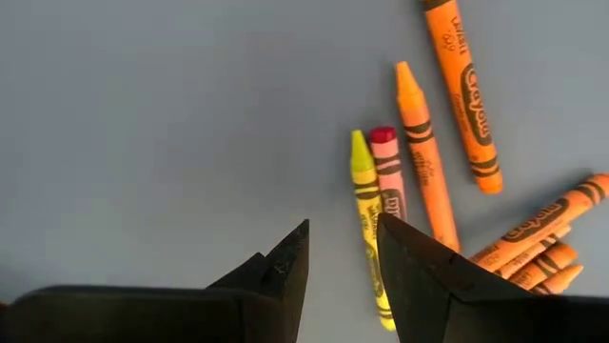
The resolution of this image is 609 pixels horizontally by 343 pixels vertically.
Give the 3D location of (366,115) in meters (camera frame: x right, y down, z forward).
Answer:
(0.023, -0.022, 0.118)

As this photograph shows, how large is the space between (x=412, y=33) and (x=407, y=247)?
7.6cm

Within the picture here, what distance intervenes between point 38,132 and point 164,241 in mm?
59

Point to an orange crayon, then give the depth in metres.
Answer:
(424, 163), 0.122 metres

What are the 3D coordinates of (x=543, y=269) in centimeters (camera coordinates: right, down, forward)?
(11.0, 4.4, 14.2)

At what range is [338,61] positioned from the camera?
109 millimetres

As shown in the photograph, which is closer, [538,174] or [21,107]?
[21,107]

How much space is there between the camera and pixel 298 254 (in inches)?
3.07

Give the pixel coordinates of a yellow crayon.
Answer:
(367, 222)

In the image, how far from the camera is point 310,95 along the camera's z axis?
113mm

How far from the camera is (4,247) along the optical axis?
0.404ft

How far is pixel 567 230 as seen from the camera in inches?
5.62

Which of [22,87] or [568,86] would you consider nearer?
[22,87]

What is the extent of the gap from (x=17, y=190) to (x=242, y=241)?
0.283 ft

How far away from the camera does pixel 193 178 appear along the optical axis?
121 millimetres

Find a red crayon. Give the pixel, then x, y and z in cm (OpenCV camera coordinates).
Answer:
(389, 171), at (3.3, -0.1, 12.3)

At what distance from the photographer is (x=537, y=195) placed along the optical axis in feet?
0.468

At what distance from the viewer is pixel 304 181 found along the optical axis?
0.415ft

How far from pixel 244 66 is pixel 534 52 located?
0.109 meters

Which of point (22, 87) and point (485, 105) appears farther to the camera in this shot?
point (485, 105)
